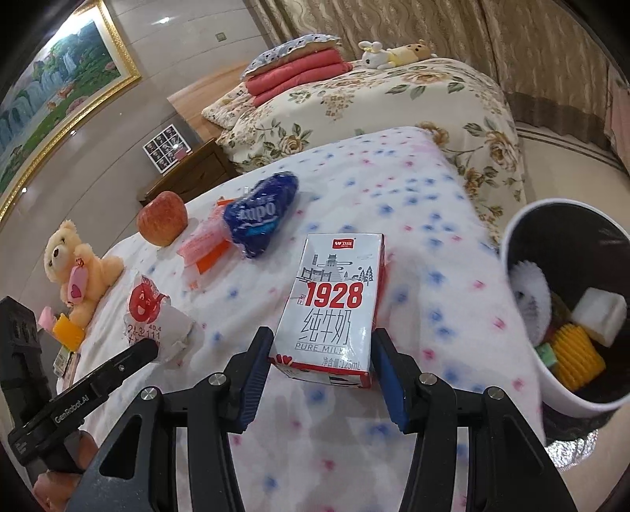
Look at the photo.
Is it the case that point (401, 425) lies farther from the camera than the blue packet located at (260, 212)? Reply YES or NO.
NO

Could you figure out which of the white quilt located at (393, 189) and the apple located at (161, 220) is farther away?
apple

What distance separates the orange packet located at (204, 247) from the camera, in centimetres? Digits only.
22.1

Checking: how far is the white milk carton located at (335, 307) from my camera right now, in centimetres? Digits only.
11.6

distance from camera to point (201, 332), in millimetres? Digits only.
186

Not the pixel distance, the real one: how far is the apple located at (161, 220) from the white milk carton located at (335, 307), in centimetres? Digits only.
32.4

